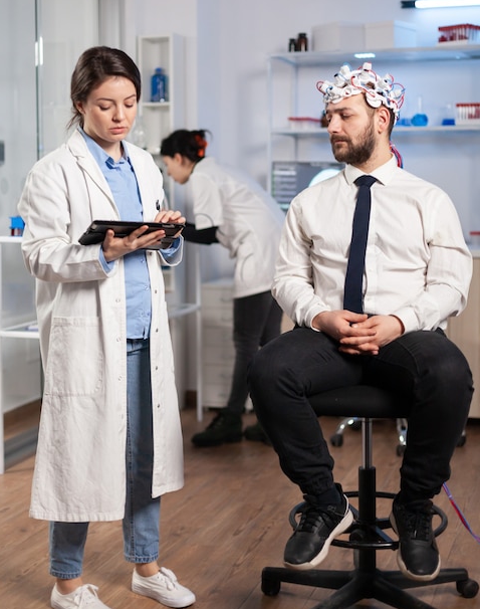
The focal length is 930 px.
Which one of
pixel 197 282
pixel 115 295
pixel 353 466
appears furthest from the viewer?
pixel 197 282

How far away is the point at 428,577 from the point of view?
202cm

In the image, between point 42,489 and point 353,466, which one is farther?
point 353,466

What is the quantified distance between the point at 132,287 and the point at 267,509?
121 centimetres

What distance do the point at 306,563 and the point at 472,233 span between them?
2.83 meters

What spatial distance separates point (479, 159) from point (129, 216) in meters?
2.86

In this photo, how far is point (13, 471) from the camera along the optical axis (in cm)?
359

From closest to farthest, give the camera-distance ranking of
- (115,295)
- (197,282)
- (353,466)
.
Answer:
(115,295) < (353,466) < (197,282)

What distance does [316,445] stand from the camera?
6.81 ft

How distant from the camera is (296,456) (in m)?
2.06

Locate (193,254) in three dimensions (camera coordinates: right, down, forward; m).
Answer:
(-0.24, -0.25, 4.71)

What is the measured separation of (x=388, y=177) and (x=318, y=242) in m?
0.24

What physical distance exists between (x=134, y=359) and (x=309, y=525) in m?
0.57

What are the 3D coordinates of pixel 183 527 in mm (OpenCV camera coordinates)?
(-181, 709, 2956)

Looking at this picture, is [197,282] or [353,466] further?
[197,282]

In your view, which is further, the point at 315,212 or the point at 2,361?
the point at 2,361

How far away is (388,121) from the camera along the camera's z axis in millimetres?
2299

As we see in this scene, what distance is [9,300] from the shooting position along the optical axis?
377 cm

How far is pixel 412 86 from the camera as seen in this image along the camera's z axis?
468cm

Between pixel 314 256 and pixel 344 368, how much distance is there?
34 centimetres

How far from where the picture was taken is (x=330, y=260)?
227 centimetres

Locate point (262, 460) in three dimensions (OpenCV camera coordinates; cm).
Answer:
(9, 63, 372)

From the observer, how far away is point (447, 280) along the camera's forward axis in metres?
2.20
